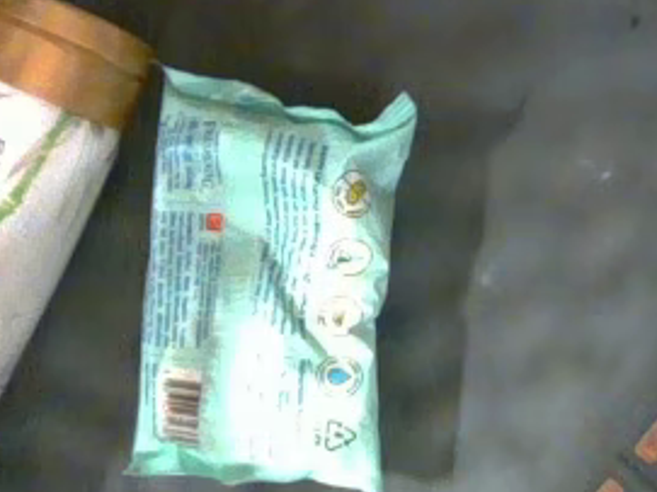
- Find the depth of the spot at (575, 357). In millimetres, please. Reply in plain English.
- About 242 mm.
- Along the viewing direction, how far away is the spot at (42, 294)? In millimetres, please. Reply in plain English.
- 237 mm from the camera.
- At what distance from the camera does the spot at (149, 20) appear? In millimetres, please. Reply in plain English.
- Somewhere near 253 mm.
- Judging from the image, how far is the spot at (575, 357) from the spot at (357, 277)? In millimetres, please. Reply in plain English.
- Just about 77 mm.
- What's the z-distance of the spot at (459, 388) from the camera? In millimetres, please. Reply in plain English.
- The camera is 246 mm from the spot at (459, 388).
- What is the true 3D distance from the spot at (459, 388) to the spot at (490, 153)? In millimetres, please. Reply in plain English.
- I get 74 mm.
